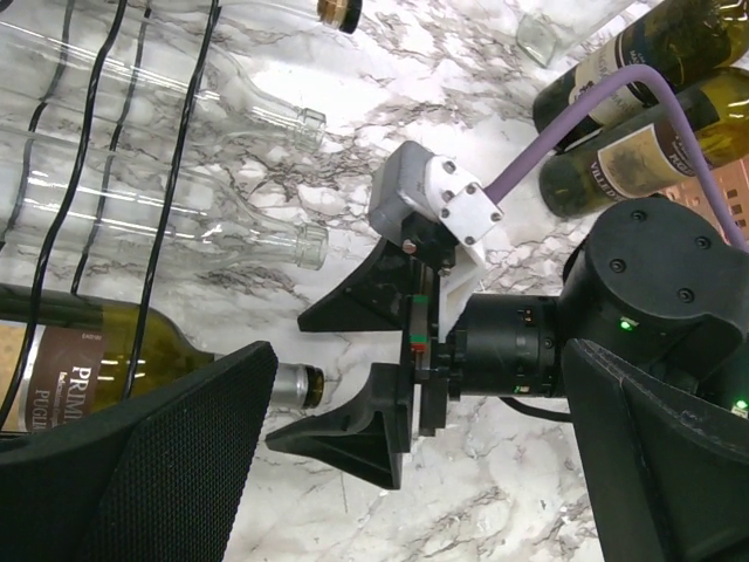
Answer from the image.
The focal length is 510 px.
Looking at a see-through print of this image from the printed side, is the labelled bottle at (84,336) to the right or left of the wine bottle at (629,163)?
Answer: left
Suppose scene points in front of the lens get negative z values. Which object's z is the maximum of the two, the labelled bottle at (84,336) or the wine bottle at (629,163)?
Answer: the labelled bottle
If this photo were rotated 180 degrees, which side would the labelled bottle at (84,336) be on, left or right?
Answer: right
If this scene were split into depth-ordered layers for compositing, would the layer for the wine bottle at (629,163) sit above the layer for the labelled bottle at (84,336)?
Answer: no
